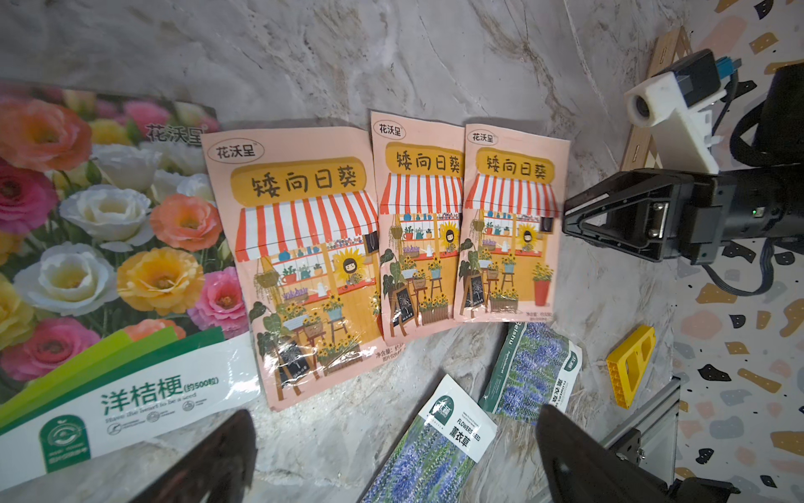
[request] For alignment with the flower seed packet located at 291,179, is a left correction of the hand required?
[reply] yes
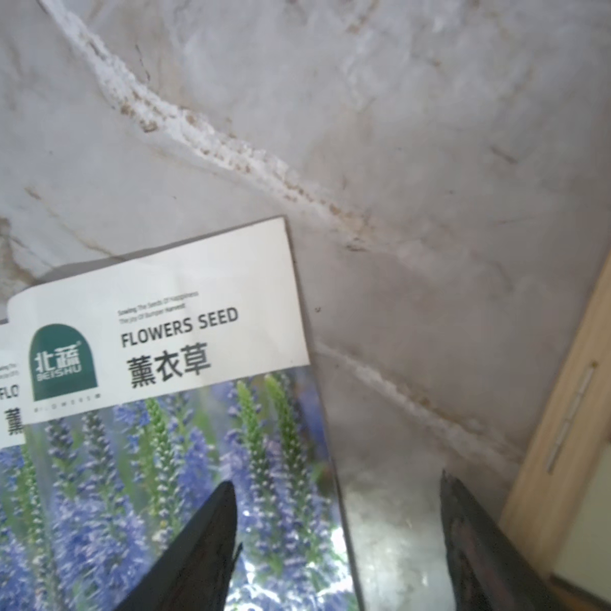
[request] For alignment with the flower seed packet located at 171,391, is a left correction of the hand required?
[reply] yes
